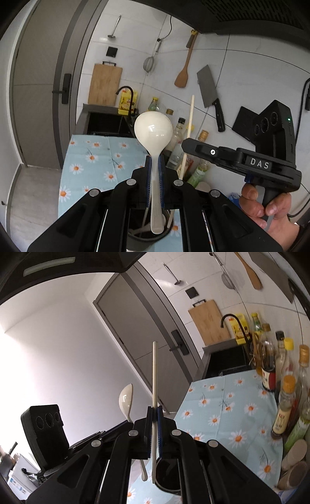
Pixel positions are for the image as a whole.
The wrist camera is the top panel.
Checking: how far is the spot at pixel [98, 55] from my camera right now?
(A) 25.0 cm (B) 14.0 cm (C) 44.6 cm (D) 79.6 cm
D

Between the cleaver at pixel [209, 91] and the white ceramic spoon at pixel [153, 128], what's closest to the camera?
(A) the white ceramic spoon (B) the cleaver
A

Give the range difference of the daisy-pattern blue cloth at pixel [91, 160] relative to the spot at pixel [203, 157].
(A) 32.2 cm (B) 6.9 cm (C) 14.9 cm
A

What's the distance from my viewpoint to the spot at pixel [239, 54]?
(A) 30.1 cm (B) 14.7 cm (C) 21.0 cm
A

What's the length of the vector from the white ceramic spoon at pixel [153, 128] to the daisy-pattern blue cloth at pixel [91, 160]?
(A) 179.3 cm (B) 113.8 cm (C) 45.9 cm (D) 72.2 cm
C

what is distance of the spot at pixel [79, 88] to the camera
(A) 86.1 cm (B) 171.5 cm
A

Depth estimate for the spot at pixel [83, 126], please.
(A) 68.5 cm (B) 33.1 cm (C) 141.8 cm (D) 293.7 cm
A

